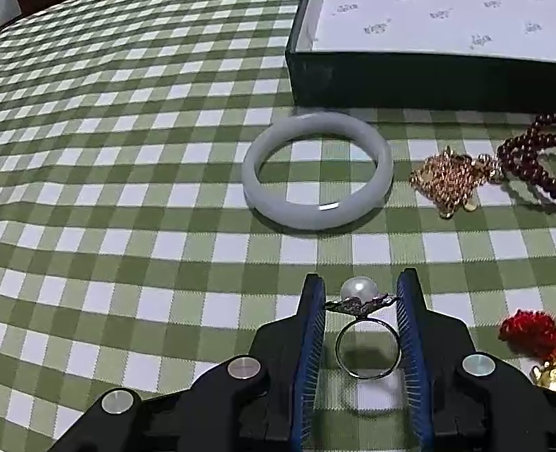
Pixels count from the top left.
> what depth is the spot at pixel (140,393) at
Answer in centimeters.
14.1 centimeters
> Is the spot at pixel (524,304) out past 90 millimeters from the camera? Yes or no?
Yes
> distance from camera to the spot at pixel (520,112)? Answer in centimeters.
19.9 centimeters
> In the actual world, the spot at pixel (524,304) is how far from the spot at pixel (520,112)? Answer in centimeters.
12.0 centimeters
